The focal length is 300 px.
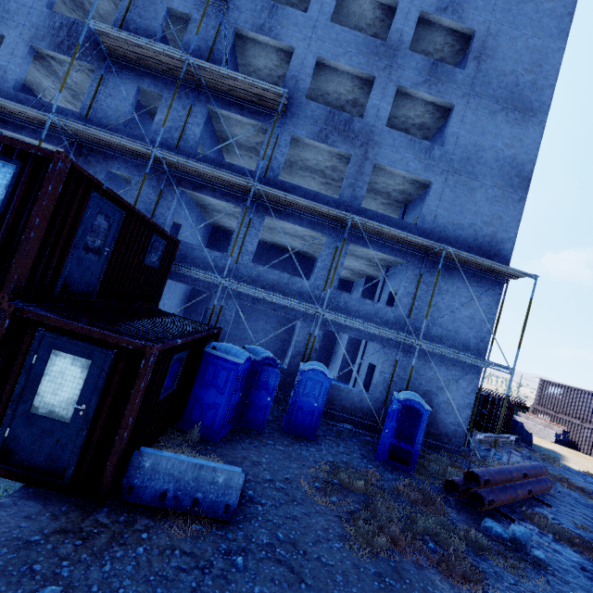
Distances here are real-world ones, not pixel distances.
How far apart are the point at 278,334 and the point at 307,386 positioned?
10907mm

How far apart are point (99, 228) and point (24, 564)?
558 cm

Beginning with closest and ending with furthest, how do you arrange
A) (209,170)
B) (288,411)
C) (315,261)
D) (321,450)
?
(321,450), (288,411), (209,170), (315,261)

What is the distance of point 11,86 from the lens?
12820 mm

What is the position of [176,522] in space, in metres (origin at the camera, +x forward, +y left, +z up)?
(4.80, 1.94, -3.65)

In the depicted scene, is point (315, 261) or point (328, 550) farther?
point (315, 261)

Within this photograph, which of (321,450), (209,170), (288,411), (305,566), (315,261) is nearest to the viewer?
(305,566)

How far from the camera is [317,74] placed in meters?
15.5

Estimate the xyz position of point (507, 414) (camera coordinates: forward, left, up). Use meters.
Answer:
(20.48, -14.56, -8.16)

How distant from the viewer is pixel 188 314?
811 inches

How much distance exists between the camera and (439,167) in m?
13.9

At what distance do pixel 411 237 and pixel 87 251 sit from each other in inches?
421

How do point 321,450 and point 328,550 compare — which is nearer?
point 328,550

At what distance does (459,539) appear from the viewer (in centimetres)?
684

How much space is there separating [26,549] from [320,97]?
20.3m

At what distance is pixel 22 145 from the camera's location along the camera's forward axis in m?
4.95

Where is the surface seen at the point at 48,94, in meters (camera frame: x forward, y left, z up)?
(17.84, 14.92, 12.18)

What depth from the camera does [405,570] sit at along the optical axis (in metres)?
5.35

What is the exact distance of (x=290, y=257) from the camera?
2130 centimetres

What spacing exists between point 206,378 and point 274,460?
2.84 metres

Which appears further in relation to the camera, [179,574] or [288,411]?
[288,411]

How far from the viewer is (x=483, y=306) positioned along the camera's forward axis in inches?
539

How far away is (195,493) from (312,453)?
4604 millimetres
